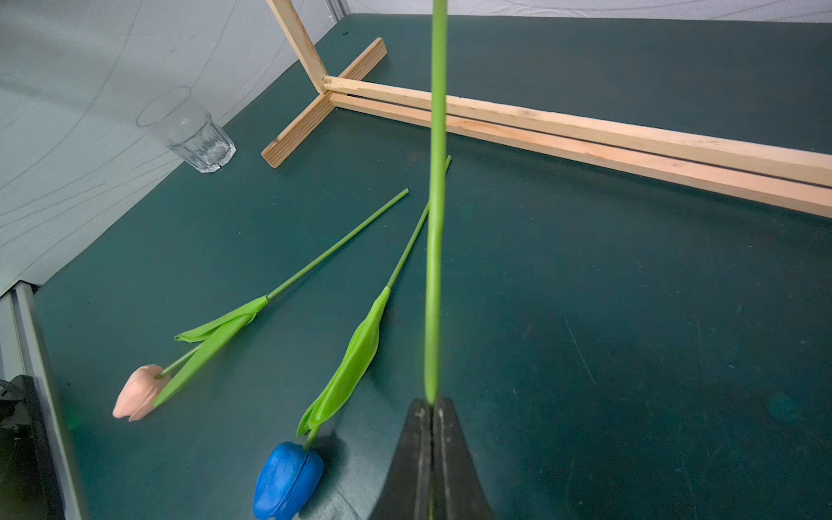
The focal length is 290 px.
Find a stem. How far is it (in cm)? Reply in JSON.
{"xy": [405, 192], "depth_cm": 32.8}
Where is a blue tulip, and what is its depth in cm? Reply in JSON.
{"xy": [293, 470], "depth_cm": 18.2}
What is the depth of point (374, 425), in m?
0.216
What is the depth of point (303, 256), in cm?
32.1
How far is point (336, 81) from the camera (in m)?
0.428
